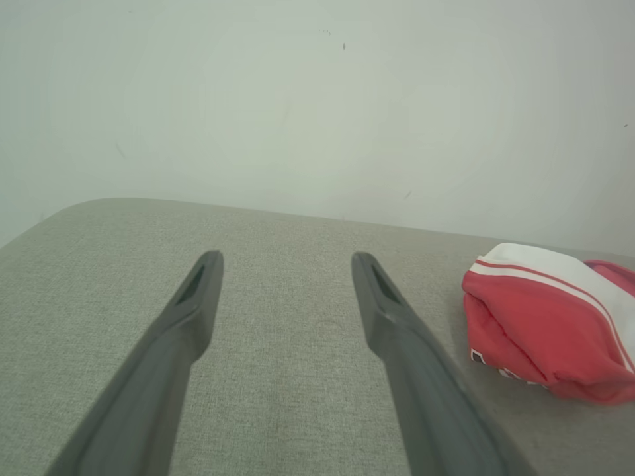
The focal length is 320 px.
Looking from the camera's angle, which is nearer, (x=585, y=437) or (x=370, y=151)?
(x=585, y=437)

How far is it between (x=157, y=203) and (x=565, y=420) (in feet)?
1.682

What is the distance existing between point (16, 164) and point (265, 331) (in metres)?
0.688

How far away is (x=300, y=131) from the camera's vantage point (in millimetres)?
600

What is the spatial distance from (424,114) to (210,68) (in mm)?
393

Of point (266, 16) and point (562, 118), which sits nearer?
point (266, 16)

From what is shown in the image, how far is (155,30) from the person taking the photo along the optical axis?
503 millimetres

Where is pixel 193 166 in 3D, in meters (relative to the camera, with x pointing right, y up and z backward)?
(-0.244, 0.143, -0.605)

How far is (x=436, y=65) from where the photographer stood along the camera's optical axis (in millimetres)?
578

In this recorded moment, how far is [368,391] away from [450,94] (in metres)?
0.563

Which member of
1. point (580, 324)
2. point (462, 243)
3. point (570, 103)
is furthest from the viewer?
point (570, 103)

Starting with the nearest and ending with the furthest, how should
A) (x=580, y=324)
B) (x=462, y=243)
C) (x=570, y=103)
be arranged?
(x=580, y=324), (x=462, y=243), (x=570, y=103)

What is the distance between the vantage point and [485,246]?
48.8cm

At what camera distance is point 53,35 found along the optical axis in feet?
1.579

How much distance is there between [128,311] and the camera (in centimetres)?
24.3

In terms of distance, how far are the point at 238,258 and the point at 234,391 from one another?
0.516 ft

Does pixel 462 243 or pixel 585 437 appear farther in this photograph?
pixel 462 243

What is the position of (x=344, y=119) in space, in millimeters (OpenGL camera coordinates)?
(48, 218, -600)

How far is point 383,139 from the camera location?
623 millimetres

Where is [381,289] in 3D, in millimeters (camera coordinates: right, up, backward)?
(18, -15, -93)

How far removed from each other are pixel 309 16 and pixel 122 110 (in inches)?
14.49

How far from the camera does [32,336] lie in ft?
0.674

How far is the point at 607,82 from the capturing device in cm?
62.0
